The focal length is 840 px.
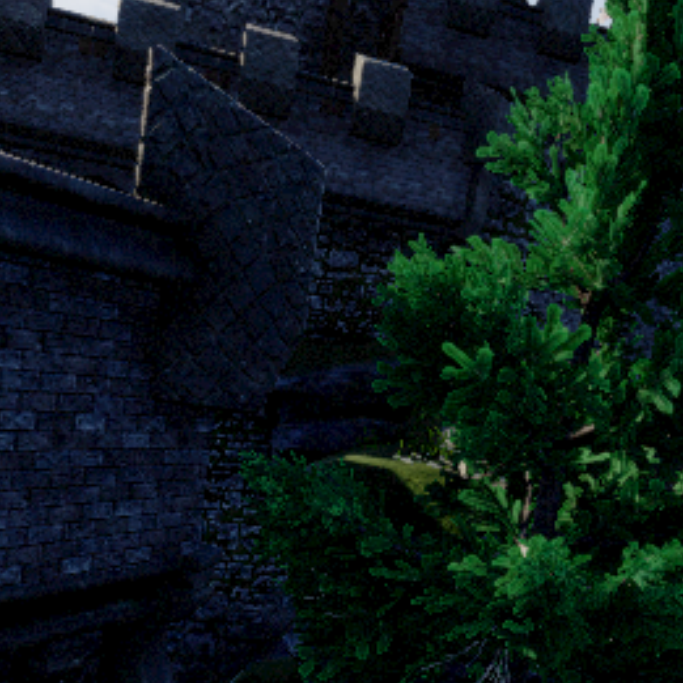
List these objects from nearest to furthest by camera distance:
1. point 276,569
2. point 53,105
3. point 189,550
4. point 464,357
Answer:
point 464,357, point 189,550, point 53,105, point 276,569

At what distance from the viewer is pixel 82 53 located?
74.3ft

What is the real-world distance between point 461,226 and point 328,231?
378cm

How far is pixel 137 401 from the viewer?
19.4ft

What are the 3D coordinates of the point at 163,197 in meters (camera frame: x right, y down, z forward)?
(-1.17, -0.90, 5.99)

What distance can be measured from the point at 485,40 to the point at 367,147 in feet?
21.0

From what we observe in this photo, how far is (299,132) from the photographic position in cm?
2369

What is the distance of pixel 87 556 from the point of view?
564 centimetres

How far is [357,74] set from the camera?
24.0 metres

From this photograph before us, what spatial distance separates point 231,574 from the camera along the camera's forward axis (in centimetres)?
2391

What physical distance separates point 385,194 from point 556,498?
61.3 feet

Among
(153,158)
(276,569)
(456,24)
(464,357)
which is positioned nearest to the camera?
(464,357)

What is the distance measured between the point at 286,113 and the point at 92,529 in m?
19.0

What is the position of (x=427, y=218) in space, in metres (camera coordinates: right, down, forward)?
(2.50, -3.23, 24.41)

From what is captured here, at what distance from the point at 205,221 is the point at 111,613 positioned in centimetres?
288

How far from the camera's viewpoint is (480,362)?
5005 millimetres

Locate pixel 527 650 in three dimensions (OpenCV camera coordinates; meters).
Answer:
(1.03, 1.71, 4.34)

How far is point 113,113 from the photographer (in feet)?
74.9

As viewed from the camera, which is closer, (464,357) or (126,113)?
(464,357)

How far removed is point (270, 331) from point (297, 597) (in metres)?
2.40

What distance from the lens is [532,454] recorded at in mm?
5898

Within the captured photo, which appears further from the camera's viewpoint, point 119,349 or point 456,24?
point 456,24

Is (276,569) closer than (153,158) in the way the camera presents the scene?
No
